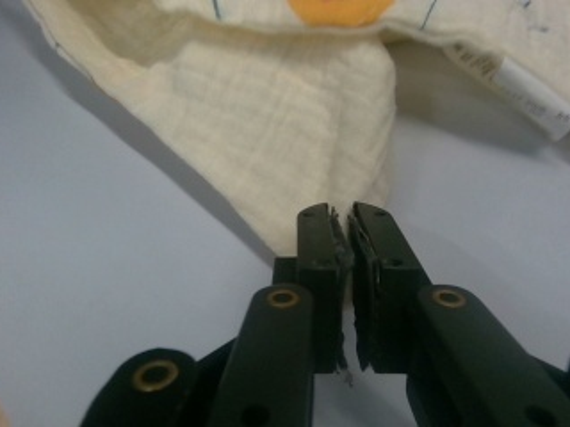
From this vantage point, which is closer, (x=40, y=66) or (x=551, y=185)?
(x=551, y=185)

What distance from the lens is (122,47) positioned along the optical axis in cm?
16.8

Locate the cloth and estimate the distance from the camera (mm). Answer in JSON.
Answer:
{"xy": [287, 116], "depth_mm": 135}

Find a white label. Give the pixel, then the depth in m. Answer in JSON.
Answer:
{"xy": [538, 93], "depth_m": 0.109}

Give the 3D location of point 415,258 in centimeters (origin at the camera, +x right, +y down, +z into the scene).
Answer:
(2.6, 0.9, 7.4)

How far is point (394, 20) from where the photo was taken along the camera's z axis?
0.14m

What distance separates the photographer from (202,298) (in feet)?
0.41

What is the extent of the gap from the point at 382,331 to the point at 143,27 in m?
0.16

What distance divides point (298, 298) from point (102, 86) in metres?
0.13

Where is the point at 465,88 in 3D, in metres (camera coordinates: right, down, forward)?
(0.071, -0.049, 0.147)

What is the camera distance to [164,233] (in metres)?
0.14

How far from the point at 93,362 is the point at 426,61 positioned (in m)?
0.16

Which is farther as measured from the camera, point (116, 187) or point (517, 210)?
point (116, 187)

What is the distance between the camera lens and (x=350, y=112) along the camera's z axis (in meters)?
0.13

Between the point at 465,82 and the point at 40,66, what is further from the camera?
the point at 40,66

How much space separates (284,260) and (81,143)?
4.81 inches

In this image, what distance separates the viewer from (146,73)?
0.16 m

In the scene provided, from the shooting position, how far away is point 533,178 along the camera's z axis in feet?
0.41

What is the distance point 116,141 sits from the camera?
163 millimetres
